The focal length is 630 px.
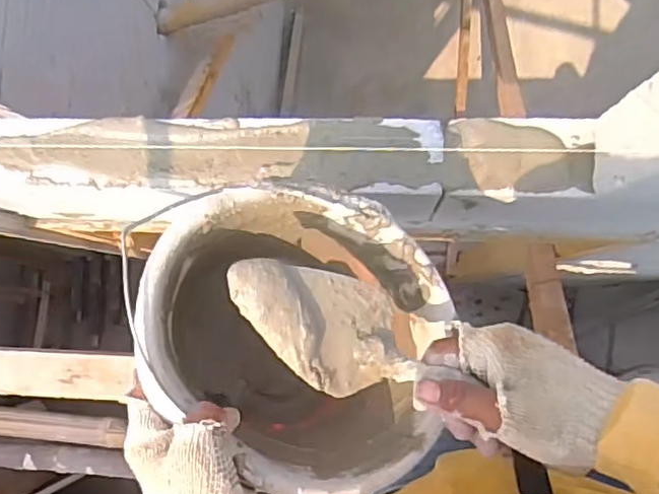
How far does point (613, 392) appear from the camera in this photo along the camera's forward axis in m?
0.396

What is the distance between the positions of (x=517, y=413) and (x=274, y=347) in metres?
0.163

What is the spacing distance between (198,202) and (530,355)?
24.5 centimetres

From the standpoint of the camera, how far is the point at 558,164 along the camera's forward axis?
622 mm

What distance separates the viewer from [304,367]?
44.1cm

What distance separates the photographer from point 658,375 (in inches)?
49.76

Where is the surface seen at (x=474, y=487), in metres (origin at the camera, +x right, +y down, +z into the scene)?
(0.113, 0.189, 0.496)

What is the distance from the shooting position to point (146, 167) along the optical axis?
64.3 cm

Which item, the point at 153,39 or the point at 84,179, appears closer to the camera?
the point at 84,179

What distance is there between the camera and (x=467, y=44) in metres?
2.698

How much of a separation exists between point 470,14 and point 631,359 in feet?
4.885

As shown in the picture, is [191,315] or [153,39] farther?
[153,39]

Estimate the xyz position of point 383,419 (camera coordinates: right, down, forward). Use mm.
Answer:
(45, 148, 540)

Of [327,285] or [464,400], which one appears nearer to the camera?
[464,400]

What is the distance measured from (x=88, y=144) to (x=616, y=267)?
3.922ft

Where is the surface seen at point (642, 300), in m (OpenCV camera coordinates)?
(0.966, 0.172, 2.054)

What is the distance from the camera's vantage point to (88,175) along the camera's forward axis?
65.0 cm

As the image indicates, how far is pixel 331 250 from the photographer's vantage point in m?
0.588

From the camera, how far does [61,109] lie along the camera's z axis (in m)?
1.038

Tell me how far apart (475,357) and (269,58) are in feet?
8.047

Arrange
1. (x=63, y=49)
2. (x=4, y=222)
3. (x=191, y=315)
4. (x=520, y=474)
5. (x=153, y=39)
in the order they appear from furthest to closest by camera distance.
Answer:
(x=153, y=39), (x=63, y=49), (x=4, y=222), (x=191, y=315), (x=520, y=474)

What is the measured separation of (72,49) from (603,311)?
2090mm

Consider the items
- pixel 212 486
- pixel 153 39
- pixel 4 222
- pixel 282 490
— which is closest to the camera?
pixel 212 486
